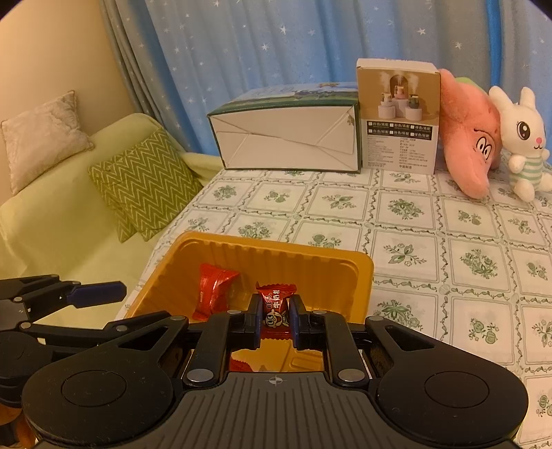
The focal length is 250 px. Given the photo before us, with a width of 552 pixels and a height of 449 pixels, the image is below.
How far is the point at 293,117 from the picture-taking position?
0.39 m

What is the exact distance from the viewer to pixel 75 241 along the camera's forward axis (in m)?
0.91

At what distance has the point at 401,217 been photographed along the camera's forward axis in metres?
0.32

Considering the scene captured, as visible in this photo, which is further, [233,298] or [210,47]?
[210,47]

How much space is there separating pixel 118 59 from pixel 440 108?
1488 millimetres

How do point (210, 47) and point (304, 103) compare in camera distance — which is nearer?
point (304, 103)

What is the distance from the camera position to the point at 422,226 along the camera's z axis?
30.4 cm

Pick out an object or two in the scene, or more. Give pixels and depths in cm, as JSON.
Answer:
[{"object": "small red candy", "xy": [275, 304], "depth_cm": 13.1}, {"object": "red wrapped snack", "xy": [214, 290], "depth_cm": 26.0}, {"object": "orange plastic tray", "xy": [311, 256], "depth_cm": 23.1}]

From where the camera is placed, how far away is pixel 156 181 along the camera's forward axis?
986mm

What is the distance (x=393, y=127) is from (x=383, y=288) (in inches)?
10.25

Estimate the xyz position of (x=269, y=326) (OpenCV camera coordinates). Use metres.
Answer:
(-0.003, 0.043, 0.124)

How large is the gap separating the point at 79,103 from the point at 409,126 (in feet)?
4.80

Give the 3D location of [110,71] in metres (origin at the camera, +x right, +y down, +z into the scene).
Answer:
(-0.911, -0.928, 0.986)

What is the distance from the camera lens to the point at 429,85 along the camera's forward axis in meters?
0.28

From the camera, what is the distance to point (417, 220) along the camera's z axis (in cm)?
31.2

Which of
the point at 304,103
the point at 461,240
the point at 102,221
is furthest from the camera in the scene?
the point at 102,221

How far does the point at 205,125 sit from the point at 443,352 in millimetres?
1223

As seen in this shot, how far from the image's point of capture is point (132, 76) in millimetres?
1014
